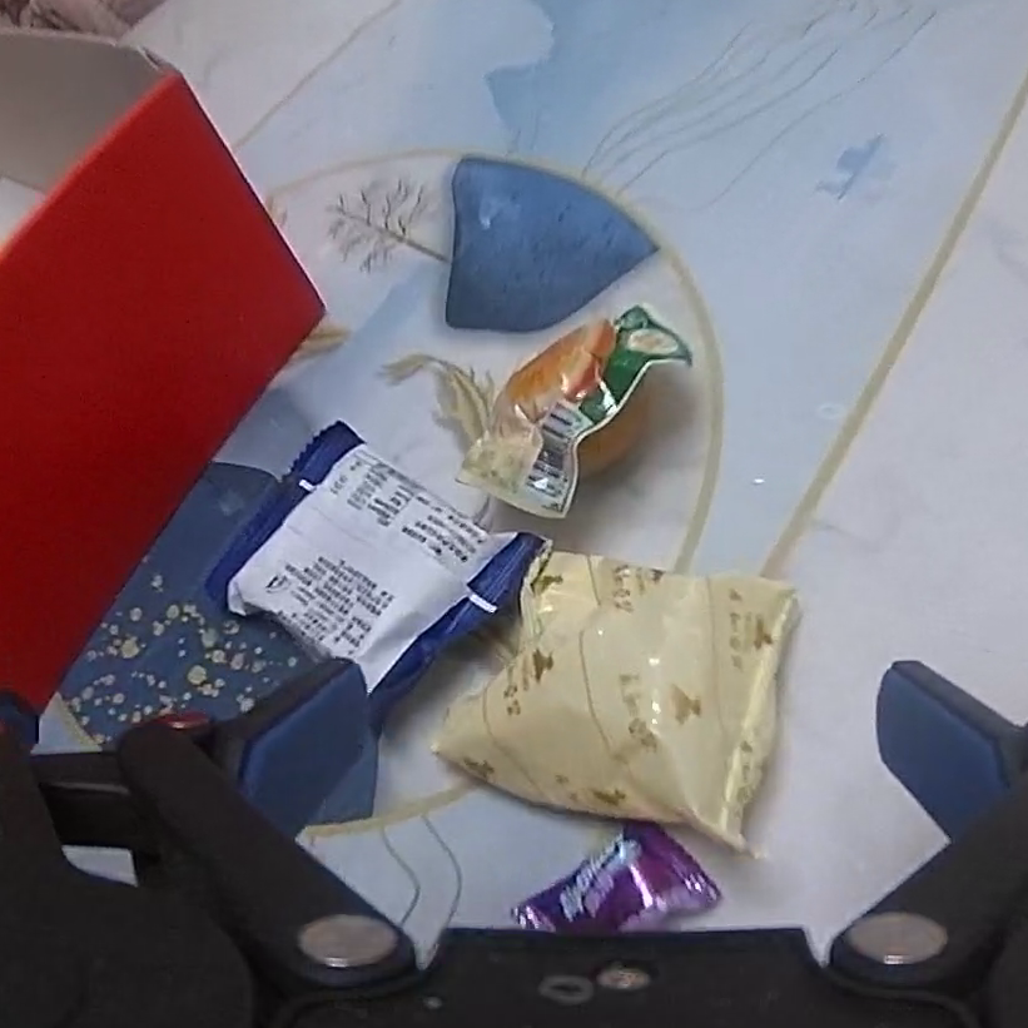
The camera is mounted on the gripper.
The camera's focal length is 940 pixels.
Prompt: How wide does the hand have to open to take the pale yellow packet at (635,700)? Round it. Tell me briefly.
Response: Just about 6 centimetres.

Prompt: Need depth of the pale yellow packet at (635,700) from the camera. Round it. Tell me briefly.
Response: Roughly 18 centimetres.

Prompt: How distant is the blue packet at (349,554) from the pale yellow packet at (635,700)? Round it. Tell me briefly.
Response: They're about 9 centimetres apart.

